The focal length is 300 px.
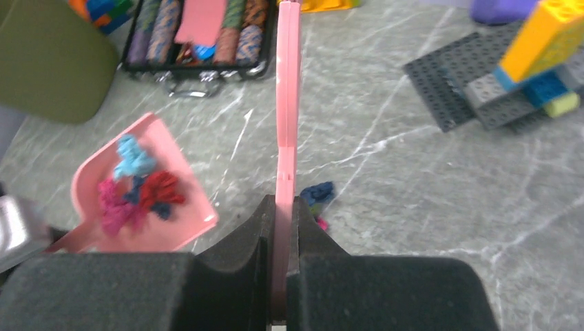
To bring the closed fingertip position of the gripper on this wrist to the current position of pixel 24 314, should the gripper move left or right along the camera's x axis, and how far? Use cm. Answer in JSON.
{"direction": "left", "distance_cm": 2.2}

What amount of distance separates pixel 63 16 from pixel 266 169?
1.423 feet

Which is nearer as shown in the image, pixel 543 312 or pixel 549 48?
pixel 549 48

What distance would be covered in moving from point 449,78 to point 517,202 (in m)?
0.204

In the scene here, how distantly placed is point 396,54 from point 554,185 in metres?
0.299

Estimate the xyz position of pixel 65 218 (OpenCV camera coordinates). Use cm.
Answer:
(-43.8, 10.3, 55.7)

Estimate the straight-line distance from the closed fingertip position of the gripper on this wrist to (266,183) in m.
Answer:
0.345

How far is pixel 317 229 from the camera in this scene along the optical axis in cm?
9.8

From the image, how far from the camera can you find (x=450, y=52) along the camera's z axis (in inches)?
16.92

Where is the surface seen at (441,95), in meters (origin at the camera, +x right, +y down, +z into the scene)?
(0.222, -0.106, 0.458)

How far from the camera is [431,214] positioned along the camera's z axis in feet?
1.397

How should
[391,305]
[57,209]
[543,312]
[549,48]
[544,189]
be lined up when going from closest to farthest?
[391,305] < [549,48] < [543,312] < [544,189] < [57,209]

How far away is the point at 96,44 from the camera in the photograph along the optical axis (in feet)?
1.883

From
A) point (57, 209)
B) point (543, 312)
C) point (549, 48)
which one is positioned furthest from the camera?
point (57, 209)

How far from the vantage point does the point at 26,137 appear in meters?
0.632

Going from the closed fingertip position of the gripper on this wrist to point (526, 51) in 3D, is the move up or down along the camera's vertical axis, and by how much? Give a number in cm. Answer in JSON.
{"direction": "up", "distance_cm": 14.1}

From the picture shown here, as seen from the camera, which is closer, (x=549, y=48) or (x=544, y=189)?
(x=549, y=48)

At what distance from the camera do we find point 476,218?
1.352 feet

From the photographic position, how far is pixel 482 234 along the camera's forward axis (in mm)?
406

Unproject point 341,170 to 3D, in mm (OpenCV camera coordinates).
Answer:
(69, 10, 470)

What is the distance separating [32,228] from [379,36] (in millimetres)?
526

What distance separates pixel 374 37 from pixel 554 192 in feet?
1.168

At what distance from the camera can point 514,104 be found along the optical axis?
0.393 metres

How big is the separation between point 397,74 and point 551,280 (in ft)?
1.165

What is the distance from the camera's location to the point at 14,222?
200 millimetres

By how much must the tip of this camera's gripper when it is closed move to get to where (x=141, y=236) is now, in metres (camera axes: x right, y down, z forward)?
(-0.169, 0.063, 0.184)

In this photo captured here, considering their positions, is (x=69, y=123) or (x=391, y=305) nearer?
(x=391, y=305)
